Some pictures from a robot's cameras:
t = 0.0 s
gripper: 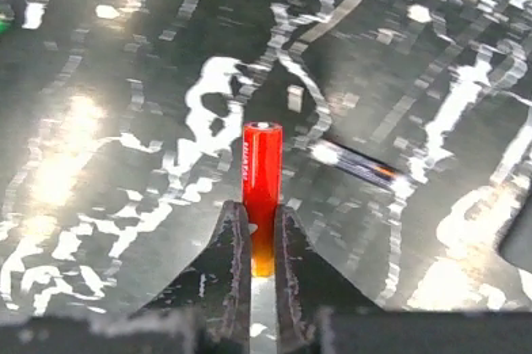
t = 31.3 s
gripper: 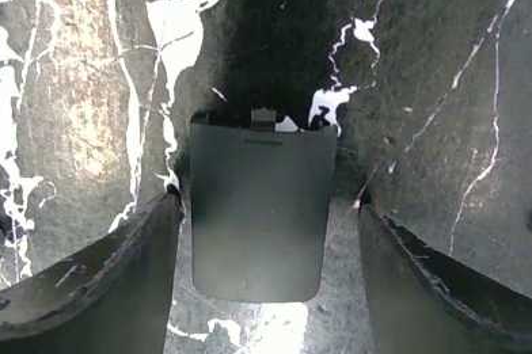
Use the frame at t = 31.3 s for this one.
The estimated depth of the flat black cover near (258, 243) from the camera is 15.1 centimetres.
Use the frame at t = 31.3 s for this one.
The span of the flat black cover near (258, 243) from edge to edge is 3.8 centimetres.
